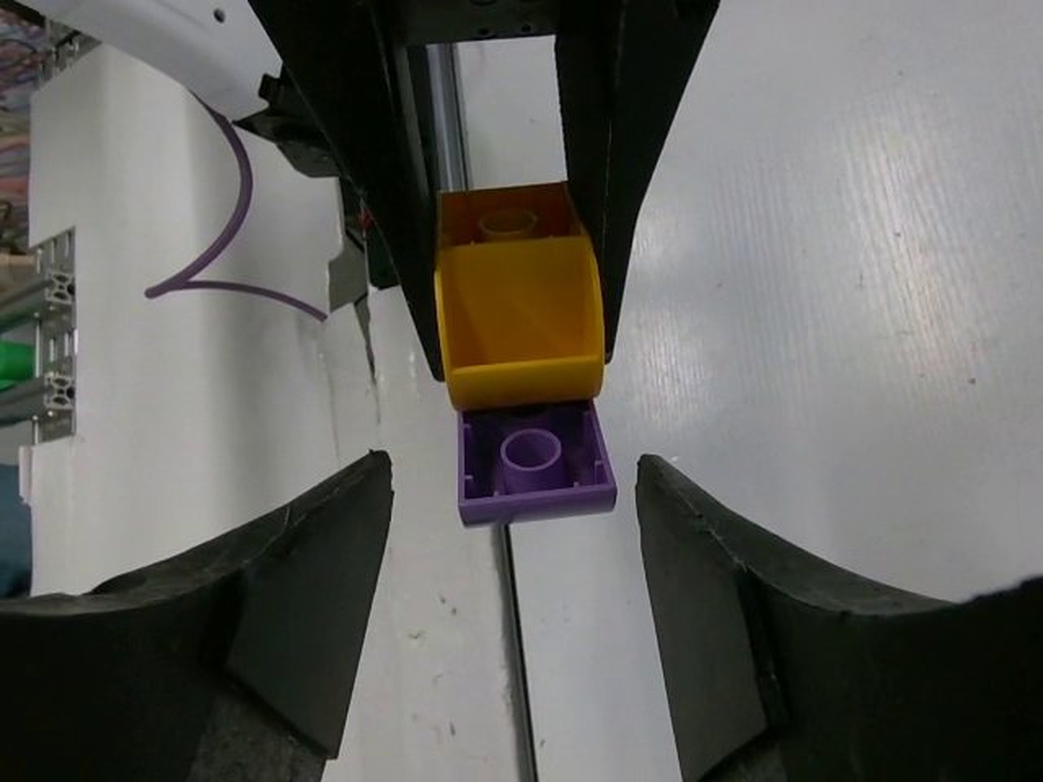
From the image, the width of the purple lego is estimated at 3 cm.
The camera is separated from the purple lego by 14 cm.
